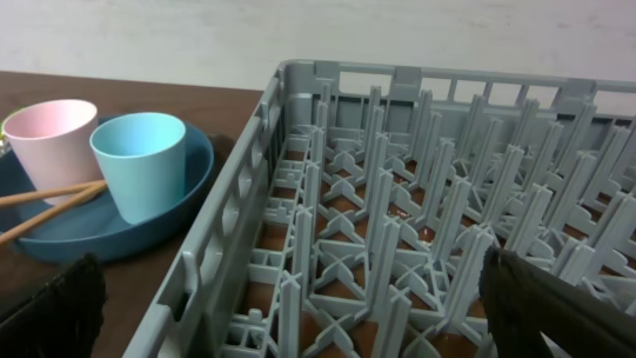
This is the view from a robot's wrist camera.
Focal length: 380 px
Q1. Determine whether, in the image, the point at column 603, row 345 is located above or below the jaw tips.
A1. below

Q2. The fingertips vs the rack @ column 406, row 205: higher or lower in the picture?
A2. lower

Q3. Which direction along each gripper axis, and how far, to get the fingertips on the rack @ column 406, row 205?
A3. right: 115 mm, down: 134 mm and forward: 238 mm

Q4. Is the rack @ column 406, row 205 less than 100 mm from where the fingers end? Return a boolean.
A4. false

